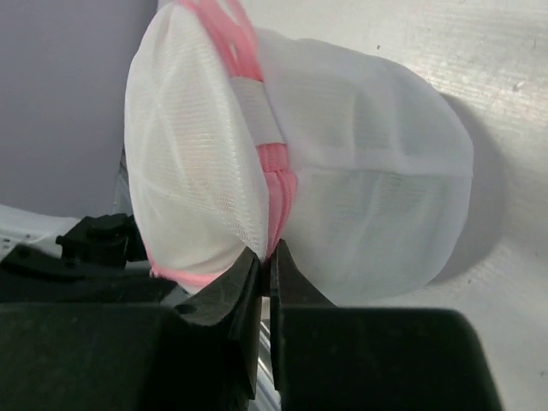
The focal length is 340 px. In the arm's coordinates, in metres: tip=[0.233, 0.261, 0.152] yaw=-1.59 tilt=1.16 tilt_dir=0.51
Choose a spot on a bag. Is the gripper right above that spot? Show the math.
Bag: pixel (265, 136)
Spot straight below the gripper: (268, 245)
Gap right in the image ~ 0.023 m
Gap up in the image ~ 0.041 m
Image right, in the arm's axes = (cos(yaw), sin(yaw)) = (cos(-1.59), sin(-1.59)) = (-0.019, -1.000)
Image up, in the arm's axes = (-sin(yaw), cos(yaw)) = (1.000, -0.019)
Move = gap right * image right + gap up * image up = 0.023 * (-0.019, -1.000) + 0.041 * (1.000, -0.019) = (0.041, -0.024) m
Target = tip + move = (0.233, 0.261) + (0.041, -0.024) = (0.274, 0.237) m
Length of the move = sqrt(0.041**2 + (-0.024)**2) = 0.048 m
Lined up (within 0.02 m)? 0.048 >= 0.02, so no
